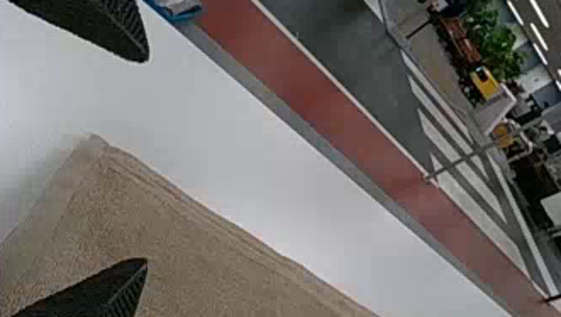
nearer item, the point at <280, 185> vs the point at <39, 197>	point at <39, 197>
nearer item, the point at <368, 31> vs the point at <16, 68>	point at <16, 68>
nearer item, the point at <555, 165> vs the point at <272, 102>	point at <272, 102>
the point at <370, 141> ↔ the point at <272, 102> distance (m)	1.16
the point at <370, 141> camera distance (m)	3.03
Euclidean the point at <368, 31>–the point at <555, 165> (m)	5.26
